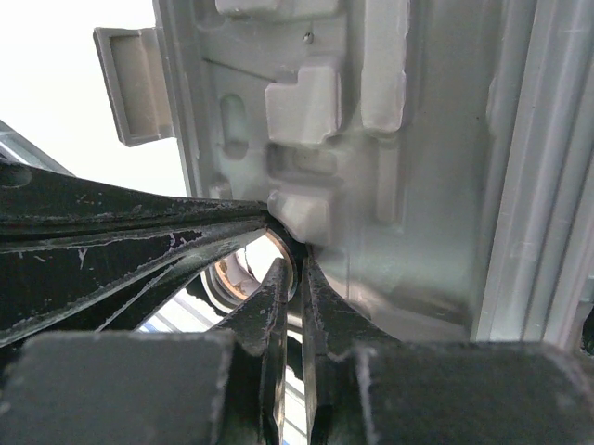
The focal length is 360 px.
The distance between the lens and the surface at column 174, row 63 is 13.1 centimeters.
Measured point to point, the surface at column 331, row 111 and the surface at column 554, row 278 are 7.6 centimeters apart.
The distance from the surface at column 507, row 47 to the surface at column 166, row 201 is 10.0 centimeters.
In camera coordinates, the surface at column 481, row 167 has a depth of 10.6 centimeters.
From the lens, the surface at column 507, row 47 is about 8.9 centimeters away.
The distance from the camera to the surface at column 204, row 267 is 13.4 centimeters.
